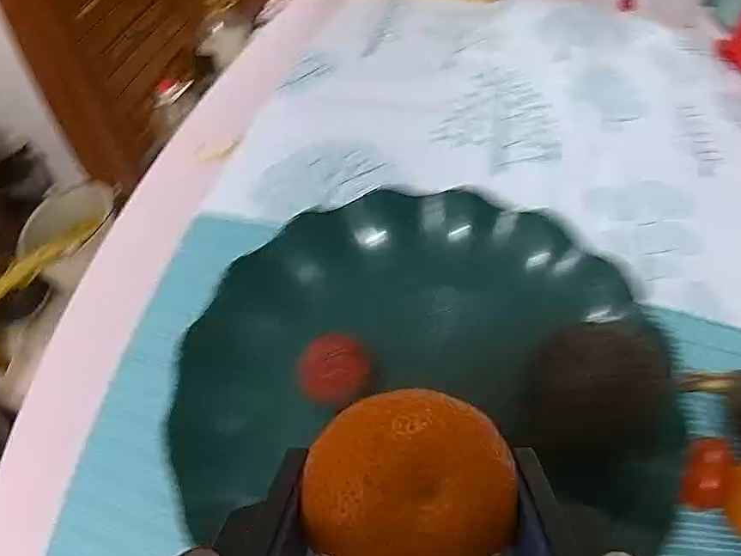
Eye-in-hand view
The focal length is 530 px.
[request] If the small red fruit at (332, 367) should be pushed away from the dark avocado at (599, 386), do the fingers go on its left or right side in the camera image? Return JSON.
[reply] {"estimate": "right"}
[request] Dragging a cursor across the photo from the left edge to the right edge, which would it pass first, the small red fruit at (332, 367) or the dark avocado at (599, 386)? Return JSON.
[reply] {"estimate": "the small red fruit"}
